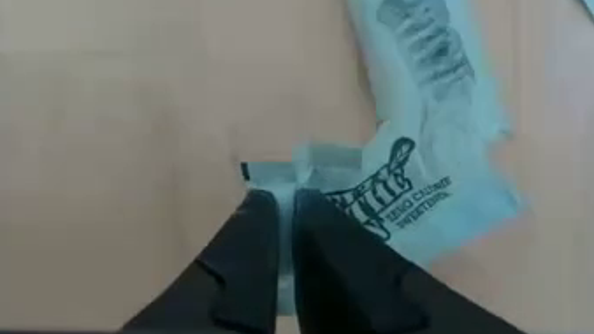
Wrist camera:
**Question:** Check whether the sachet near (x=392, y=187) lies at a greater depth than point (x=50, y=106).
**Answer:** yes

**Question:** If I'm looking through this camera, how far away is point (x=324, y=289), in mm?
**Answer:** 79

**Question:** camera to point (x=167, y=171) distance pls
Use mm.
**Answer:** 140

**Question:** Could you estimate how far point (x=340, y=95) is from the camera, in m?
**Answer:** 0.151

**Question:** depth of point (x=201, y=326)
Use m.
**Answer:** 0.059

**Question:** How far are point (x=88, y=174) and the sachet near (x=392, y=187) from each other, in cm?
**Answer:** 7.7

